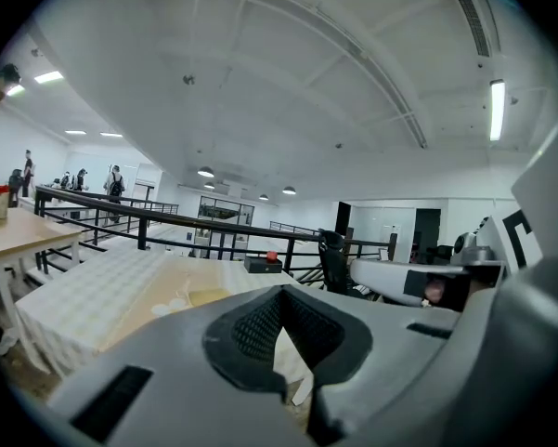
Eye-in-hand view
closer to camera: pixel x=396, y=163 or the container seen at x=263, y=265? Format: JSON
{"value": "container seen at x=263, y=265"}
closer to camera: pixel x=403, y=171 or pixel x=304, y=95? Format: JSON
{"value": "pixel x=304, y=95"}
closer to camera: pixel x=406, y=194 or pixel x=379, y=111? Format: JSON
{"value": "pixel x=379, y=111"}
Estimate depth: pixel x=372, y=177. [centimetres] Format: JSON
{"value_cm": 364}
